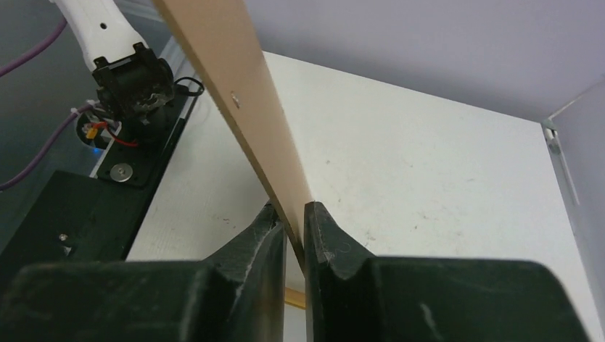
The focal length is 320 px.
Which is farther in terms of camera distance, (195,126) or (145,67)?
(195,126)

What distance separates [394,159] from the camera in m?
0.56

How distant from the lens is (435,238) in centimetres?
49.8

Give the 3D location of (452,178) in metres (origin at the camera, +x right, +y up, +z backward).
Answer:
(0.268, -0.014, -0.562)

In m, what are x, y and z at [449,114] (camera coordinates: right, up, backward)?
(0.301, 0.117, -0.644)

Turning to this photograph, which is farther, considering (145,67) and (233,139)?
(233,139)

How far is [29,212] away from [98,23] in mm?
261

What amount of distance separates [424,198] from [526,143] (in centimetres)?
29.9

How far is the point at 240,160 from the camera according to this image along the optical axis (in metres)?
0.51

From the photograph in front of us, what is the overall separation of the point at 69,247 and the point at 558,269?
2.382ft

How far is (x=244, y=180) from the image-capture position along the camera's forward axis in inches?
19.24

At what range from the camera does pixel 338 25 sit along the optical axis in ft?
2.00

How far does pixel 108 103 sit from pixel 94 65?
0.05 metres

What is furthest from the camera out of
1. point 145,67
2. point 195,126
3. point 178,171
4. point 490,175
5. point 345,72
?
point 345,72

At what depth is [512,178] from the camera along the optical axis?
1.930 feet

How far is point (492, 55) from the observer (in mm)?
608

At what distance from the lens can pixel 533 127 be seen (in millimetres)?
671

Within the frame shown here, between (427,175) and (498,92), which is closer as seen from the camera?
(427,175)

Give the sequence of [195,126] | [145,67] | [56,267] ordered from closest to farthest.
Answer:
[56,267] → [145,67] → [195,126]

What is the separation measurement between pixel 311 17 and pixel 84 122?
437 mm

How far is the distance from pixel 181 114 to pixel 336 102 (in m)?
0.28

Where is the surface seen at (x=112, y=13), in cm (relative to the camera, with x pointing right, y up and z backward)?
(-21.7, 18.0, -35.4)

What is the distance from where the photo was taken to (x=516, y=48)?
23.13 inches
